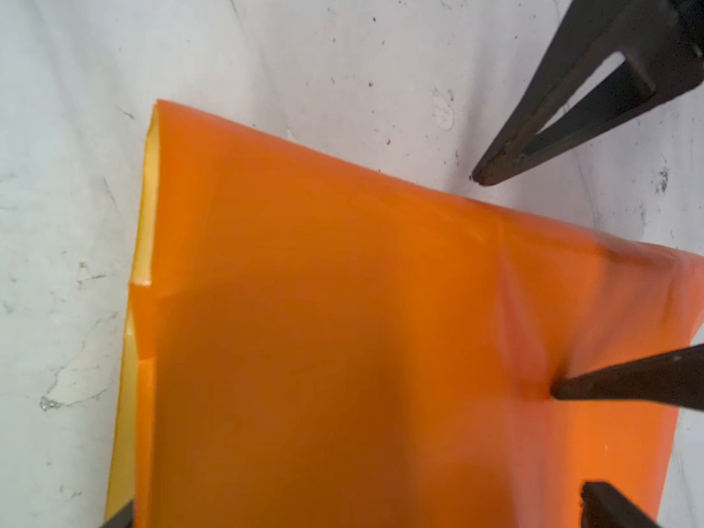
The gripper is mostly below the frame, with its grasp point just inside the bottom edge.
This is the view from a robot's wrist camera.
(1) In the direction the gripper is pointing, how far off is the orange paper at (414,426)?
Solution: 3 cm.
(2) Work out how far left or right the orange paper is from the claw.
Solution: Right 1 cm.
